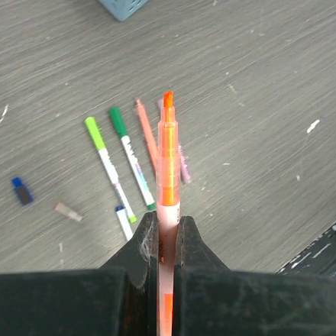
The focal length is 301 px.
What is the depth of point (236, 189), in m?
0.43
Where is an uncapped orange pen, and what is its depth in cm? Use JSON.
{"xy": [167, 163], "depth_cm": 11.6}
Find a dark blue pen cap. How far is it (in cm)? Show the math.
Pixel: (20, 192)
Opposite edges: (13, 178), (29, 203)
Span in pixels = √((29 - 13)² + (203 - 178)²) = 30 px
Physical span ≈ 3.5 cm
Depth = focal length · physical span / span in pixels = 301 · 3.5 / 30 = 35.1 cm
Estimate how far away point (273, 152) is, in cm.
45.6
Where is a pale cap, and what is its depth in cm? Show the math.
Pixel: (67, 213)
Opposite edges: (57, 205), (81, 220)
Span in pixels = √((81 - 57)² + (220 - 205)²) = 28 px
Physical span ≈ 3.3 cm
Depth = focal length · physical span / span in pixels = 301 · 3.3 / 28 = 35.5 cm
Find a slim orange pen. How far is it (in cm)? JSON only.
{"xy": [146, 136], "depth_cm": 39.4}
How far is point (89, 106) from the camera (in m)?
0.38
